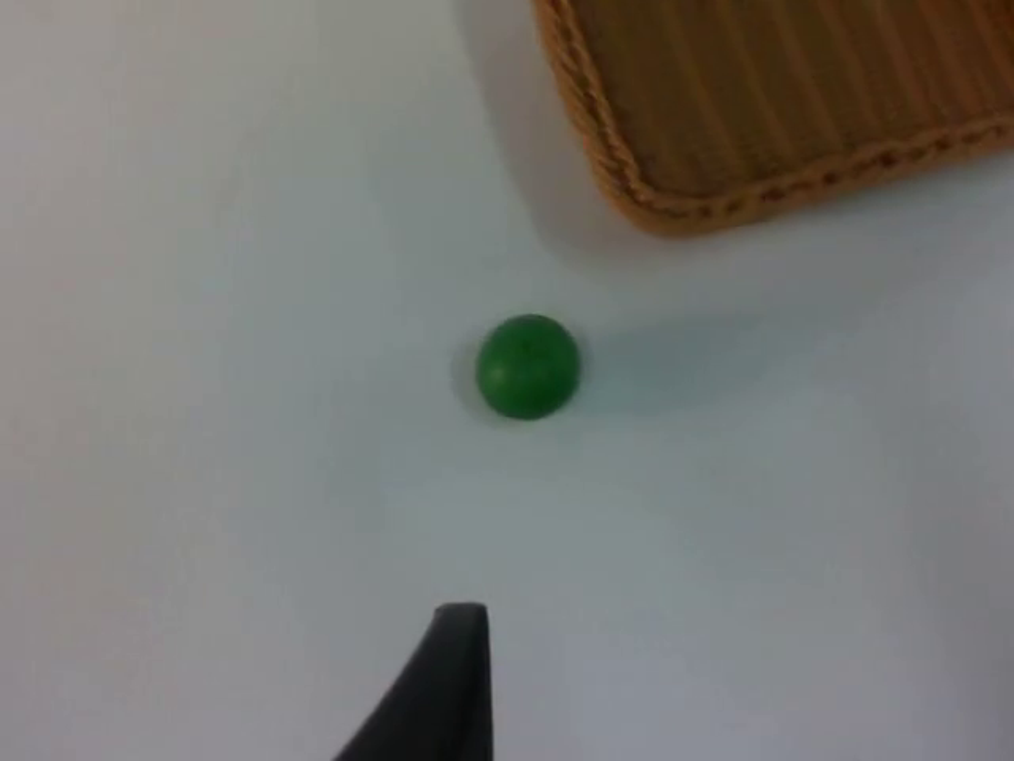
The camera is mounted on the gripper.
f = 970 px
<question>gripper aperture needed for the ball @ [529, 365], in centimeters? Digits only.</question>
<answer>4.2</answer>
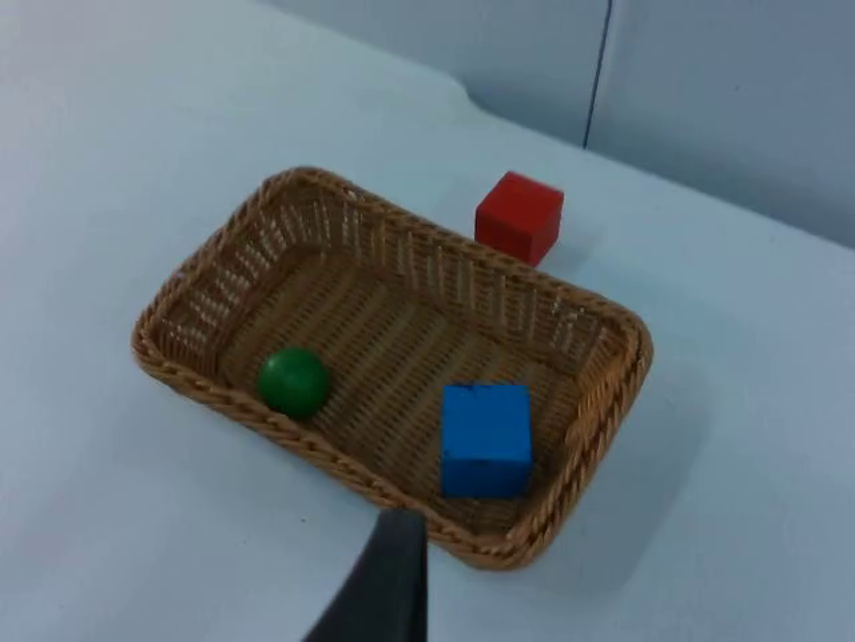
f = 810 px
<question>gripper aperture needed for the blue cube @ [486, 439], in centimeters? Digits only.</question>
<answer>5.0</answer>
